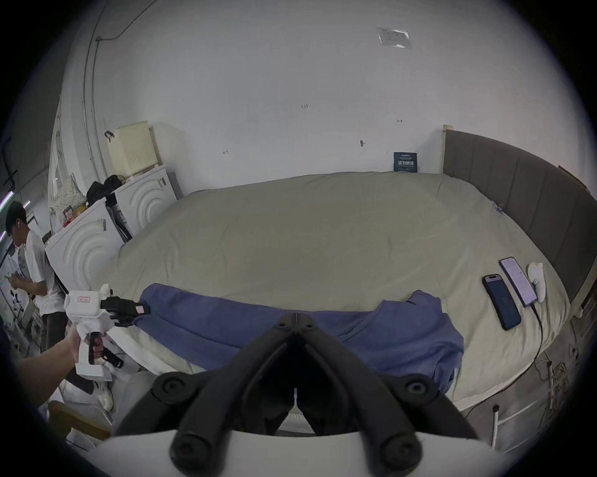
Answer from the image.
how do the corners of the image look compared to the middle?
dark, almost black
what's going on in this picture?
a wide-angle view shows a blue garment laid along the near edge of a bed, with a hand holding a white and black gripper device at the left and two phones on the right.
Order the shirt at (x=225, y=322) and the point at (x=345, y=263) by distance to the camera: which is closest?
shirt at (x=225, y=322)
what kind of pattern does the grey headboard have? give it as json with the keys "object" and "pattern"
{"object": "headboard", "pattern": "vertical panels"}
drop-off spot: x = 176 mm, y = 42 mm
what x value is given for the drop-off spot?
the x value for the drop-off spot is 176 mm.
